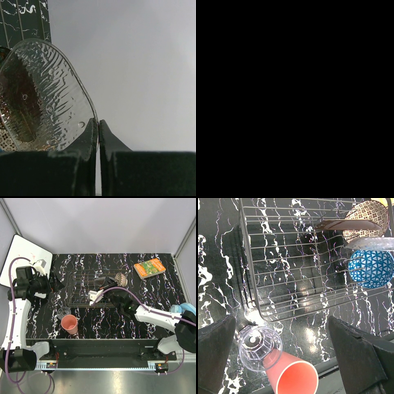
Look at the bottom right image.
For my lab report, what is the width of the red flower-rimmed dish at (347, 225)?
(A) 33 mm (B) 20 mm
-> (B)
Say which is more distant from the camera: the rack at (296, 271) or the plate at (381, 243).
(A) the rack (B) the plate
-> (A)
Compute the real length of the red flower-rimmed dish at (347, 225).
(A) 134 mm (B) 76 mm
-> (A)
